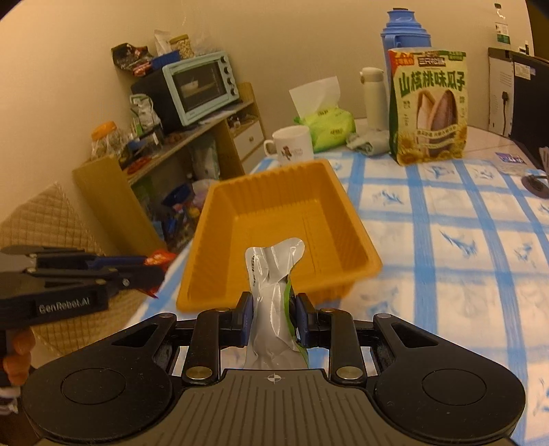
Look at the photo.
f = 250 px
Quick one: depth of pixel <457, 131>?
(1) 25.5 inches
(2) 39.3 inches
(3) 10.7 inches
(4) 16.5 inches
(4)
i need the depth for pixel <268, 333>
(1) 4.6 inches
(2) 1.3 inches
(3) 2.4 inches
(1)
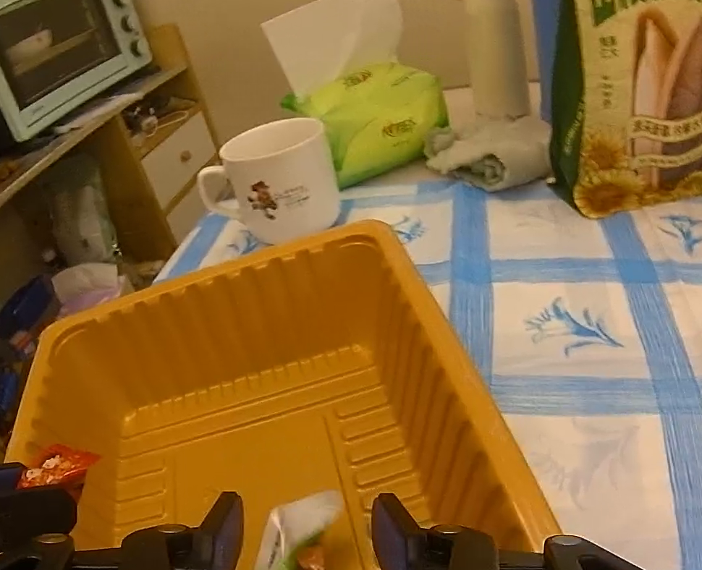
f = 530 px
Quick one: depth of pixel <103, 97>?
(1) 40.1 inches
(2) 26.4 inches
(1)
i need the depth for pixel <645, 402>
(1) 5.6 inches
(2) 3.2 inches
(3) 9.8 inches
(3)
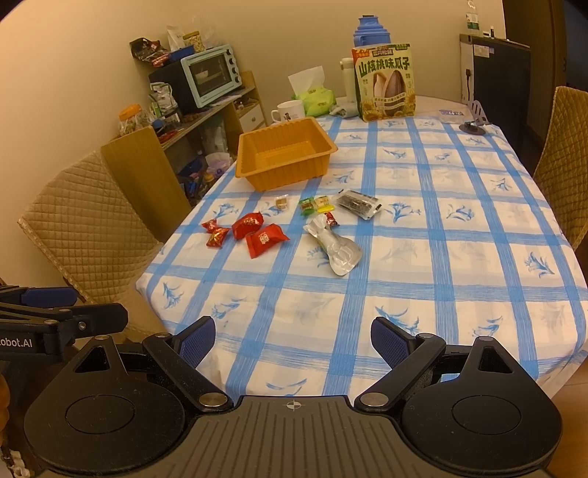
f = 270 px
Quick one: depth of pixel <434, 304>?
(1) 12.6 inches
(2) 23.0 inches
(1)
i need the depth for pixel <255, 117>
(1) 7.3 inches
(2) 14.8 inches
(3) 30.0 inches
(4) 60.9 inches
(4)
